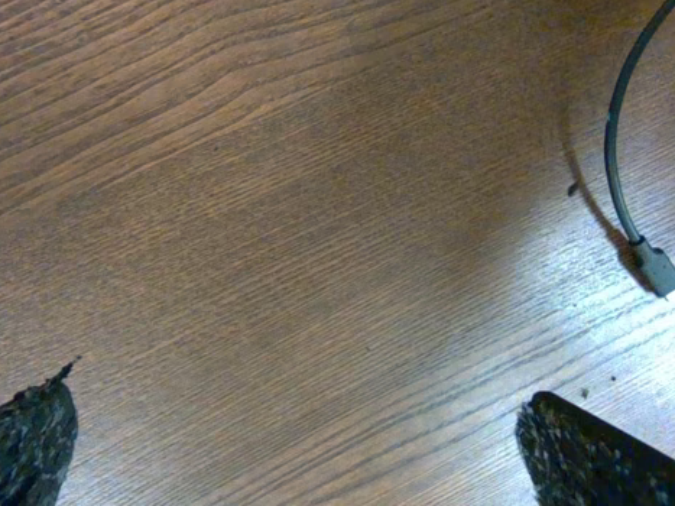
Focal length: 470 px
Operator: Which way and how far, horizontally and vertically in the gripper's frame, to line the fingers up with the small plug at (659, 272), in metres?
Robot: The gripper should go 0.158 m to the right and 0.030 m down.
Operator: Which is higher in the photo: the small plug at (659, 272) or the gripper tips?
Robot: The small plug at (659, 272) is higher in the photo.
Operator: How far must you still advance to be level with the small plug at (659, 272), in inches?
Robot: Roughly 4.4 in.
